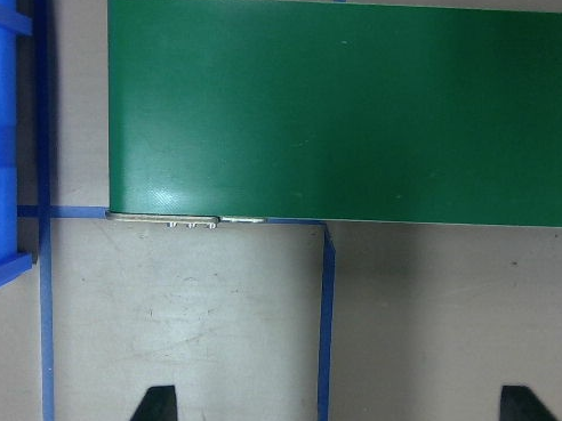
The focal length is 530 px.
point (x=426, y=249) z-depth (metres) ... 0.449
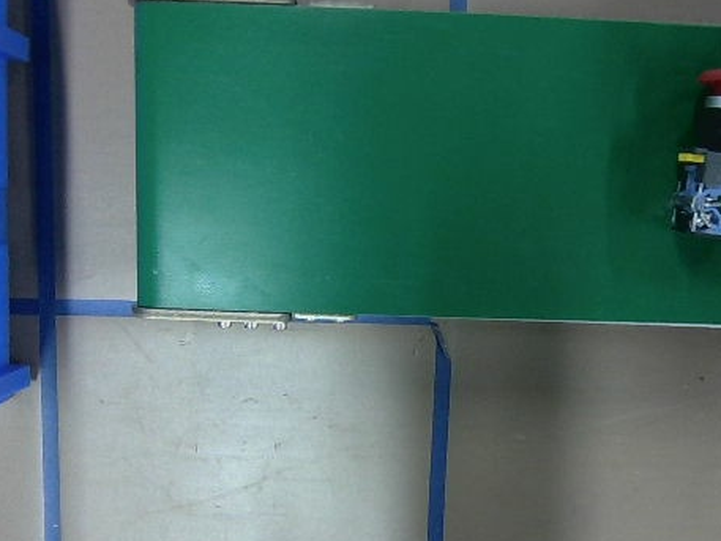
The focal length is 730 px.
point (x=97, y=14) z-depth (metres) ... 0.436
